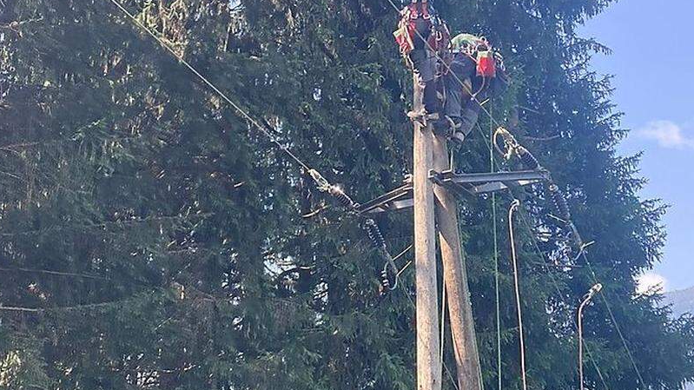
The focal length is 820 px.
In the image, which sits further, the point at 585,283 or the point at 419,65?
the point at 585,283

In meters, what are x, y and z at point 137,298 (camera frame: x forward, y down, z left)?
(7.98, 0.98, 1.99)

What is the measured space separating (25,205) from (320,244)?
3568 mm

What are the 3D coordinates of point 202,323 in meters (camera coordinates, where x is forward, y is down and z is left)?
(8.84, 1.36, 1.52)

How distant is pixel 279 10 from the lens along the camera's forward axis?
35.1ft

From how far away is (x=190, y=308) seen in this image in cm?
880

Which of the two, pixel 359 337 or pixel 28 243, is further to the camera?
pixel 359 337

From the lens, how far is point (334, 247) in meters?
10.0

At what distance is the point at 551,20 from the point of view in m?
15.5

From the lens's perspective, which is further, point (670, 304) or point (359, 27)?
point (670, 304)

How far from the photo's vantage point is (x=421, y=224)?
253 inches

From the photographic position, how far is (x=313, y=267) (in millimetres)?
10112

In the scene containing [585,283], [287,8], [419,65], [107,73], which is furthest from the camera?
[585,283]

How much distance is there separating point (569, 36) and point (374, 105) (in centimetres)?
677

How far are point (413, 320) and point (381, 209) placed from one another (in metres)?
3.59

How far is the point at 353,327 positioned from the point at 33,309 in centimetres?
354

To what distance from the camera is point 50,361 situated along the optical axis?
326 inches

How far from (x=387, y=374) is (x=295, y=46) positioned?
4209 millimetres

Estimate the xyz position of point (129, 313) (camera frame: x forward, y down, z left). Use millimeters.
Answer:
(7871, 1114, 2037)

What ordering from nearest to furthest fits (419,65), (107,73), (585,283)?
1. (419,65)
2. (107,73)
3. (585,283)

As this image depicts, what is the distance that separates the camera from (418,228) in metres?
6.46

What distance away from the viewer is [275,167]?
1005 centimetres

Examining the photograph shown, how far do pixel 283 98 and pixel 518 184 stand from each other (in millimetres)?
3979
